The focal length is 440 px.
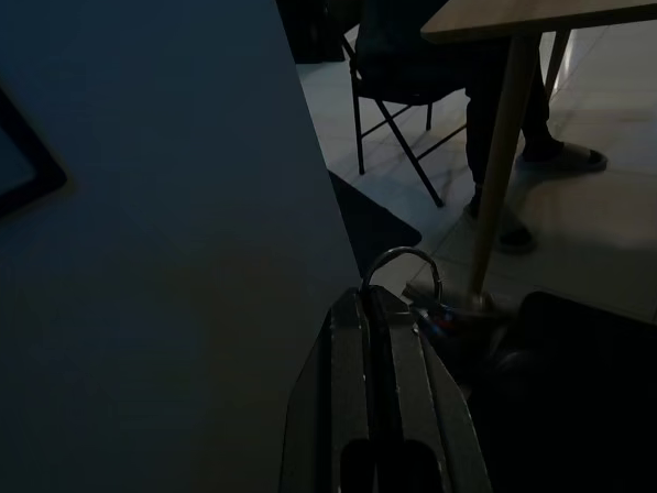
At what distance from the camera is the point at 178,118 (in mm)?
322

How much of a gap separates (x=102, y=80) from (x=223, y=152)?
0.104 meters

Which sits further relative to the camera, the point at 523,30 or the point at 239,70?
the point at 523,30

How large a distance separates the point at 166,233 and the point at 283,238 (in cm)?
12.4

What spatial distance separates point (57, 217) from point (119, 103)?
8.3cm

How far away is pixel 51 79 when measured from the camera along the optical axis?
0.832ft

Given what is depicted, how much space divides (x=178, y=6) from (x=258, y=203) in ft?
0.538

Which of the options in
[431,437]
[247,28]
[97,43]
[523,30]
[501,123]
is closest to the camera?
[431,437]

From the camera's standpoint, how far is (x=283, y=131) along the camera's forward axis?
0.400 m

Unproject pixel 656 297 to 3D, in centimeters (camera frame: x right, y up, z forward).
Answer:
(76.9, -12.0, 102.8)

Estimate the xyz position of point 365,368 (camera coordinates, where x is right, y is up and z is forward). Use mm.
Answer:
(7, -22, 79)

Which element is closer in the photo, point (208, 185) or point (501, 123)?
point (208, 185)

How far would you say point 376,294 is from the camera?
98mm

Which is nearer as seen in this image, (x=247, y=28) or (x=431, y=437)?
(x=431, y=437)

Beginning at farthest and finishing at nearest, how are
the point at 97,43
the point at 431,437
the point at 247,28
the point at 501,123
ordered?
the point at 501,123 > the point at 247,28 > the point at 97,43 > the point at 431,437

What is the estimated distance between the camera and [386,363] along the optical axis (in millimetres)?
78

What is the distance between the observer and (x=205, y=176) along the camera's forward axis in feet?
1.156

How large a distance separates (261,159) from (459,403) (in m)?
0.343

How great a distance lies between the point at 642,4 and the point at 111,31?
0.621 metres

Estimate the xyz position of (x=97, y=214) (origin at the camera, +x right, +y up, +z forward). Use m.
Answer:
(-0.156, 0.022, 0.298)

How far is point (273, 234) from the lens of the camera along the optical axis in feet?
1.394

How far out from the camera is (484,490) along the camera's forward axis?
0.202 ft

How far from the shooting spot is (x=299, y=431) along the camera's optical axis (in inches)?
2.80
